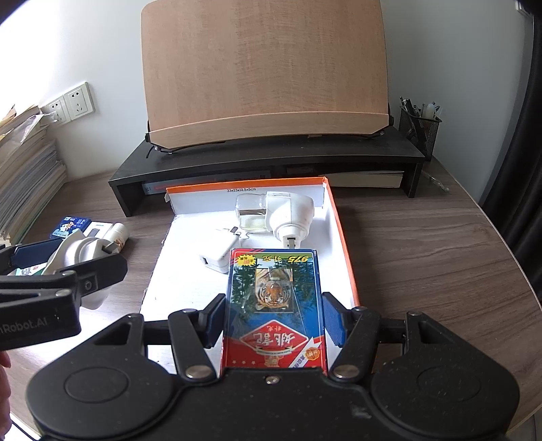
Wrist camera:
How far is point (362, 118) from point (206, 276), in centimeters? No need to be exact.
Approximately 31 cm
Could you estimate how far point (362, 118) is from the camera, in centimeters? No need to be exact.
Approximately 33 cm
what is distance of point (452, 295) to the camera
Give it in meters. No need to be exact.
Approximately 0.23 m
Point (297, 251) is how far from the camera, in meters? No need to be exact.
Approximately 0.15 m
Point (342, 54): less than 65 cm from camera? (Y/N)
Y
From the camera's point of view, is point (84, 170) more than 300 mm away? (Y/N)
Y
